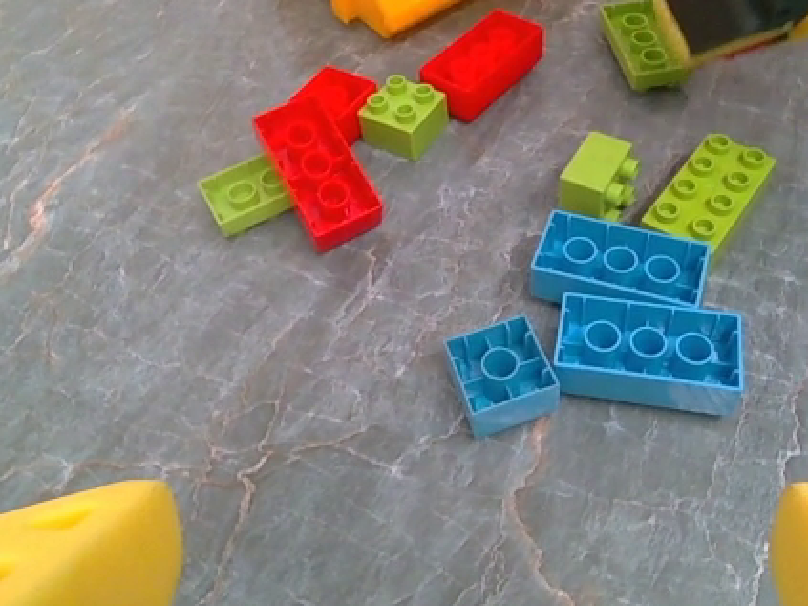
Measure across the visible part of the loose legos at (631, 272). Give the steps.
True size ~ 6.5 cm
Edge pixels: (535, 251), (703, 289)
Apparent size = sqrt((703 - 535)**2 + (289 - 251)**2) = 172 px
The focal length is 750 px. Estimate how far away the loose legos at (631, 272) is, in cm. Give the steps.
Depth = focal length * true size / apparent size = 750 * 6.5 / 172 = 28.3 cm
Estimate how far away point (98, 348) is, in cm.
30.5
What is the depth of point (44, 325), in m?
0.31
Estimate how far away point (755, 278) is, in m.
0.31
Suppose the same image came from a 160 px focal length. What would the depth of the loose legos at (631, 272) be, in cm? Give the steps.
Depth = focal length * true size / apparent size = 160 * 6.5 / 172 = 6.0 cm
